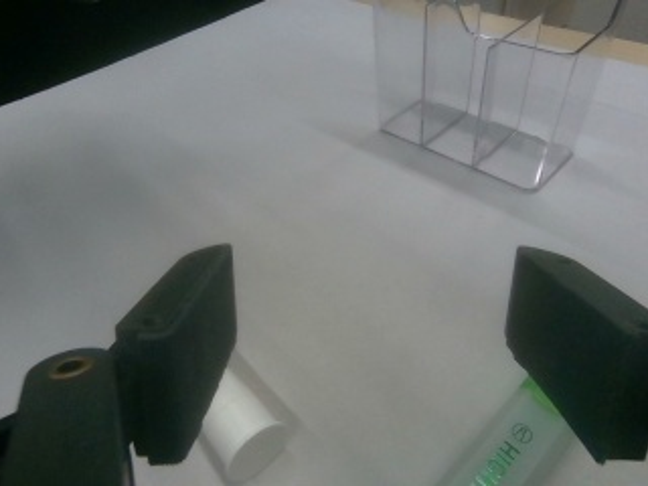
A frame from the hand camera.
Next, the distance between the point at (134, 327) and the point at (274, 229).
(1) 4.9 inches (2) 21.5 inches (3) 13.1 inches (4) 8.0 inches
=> 4
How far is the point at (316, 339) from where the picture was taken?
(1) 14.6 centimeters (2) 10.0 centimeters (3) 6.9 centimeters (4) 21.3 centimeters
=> 4
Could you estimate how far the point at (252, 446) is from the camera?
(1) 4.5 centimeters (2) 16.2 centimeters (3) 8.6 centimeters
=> 2
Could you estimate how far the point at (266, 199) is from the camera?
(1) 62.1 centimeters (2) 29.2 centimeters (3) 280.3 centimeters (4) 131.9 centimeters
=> 2
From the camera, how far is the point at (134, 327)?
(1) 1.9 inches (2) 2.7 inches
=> 2
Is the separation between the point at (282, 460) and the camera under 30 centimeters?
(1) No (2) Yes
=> 2
